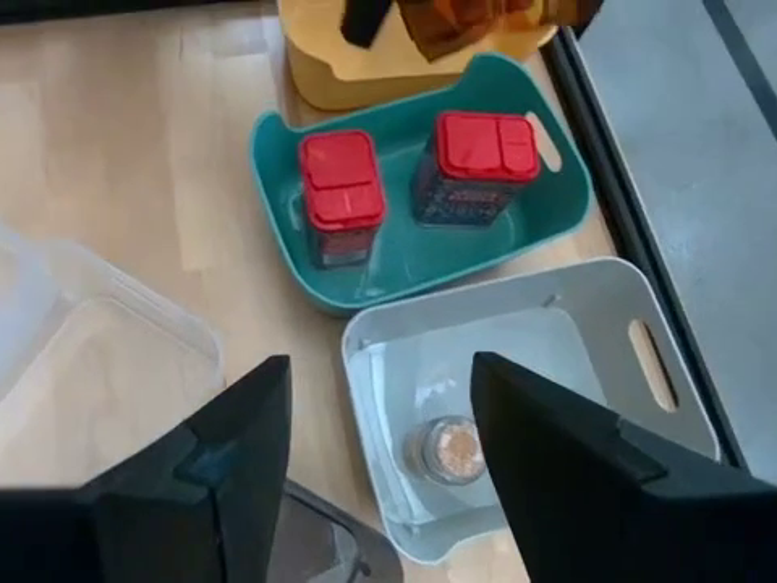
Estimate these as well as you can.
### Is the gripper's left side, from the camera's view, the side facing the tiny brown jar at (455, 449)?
no

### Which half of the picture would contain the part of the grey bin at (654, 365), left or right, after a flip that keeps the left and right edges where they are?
right

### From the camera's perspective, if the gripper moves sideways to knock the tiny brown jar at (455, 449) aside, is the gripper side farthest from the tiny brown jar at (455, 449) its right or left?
left

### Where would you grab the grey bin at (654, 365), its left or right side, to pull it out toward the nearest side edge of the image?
right

